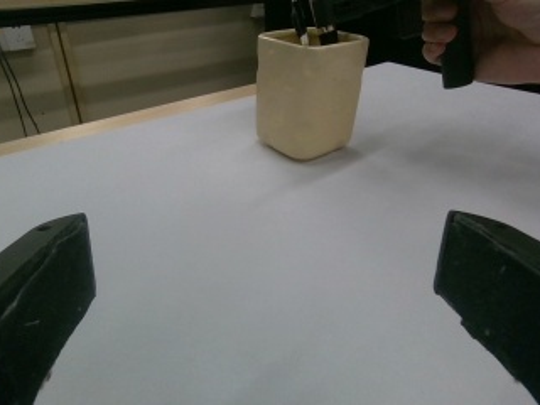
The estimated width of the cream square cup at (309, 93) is 97 mm.
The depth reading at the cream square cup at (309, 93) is 319 mm.
